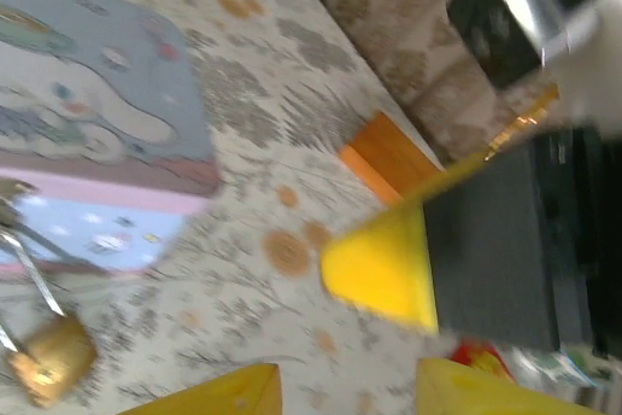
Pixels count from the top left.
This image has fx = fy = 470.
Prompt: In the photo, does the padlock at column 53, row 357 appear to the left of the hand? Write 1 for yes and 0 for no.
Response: 1

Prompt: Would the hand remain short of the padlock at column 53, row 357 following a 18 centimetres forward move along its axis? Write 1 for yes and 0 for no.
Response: 0

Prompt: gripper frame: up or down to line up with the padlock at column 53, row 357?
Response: down

